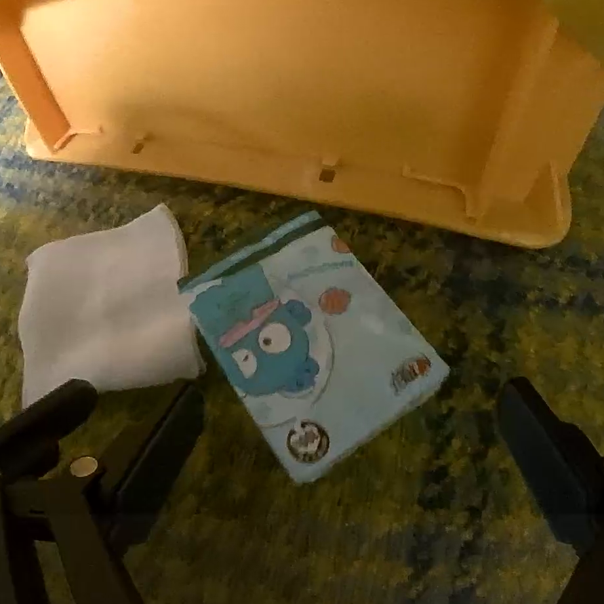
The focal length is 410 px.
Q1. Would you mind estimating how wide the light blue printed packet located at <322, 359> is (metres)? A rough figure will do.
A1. A gripper closing on the light blue printed packet located at <322, 359> needs an opening of about 0.05 m.

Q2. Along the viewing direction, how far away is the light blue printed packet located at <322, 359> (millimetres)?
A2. The distance between the lens and the light blue printed packet located at <322, 359> is 103 mm.

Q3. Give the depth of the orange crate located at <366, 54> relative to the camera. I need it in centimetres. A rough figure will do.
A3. From where the picture was taken, the orange crate located at <366, 54> is about 11 cm away.

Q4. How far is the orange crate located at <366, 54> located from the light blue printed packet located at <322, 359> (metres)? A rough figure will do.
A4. The orange crate located at <366, 54> and the light blue printed packet located at <322, 359> sit about 0.09 m from each other.

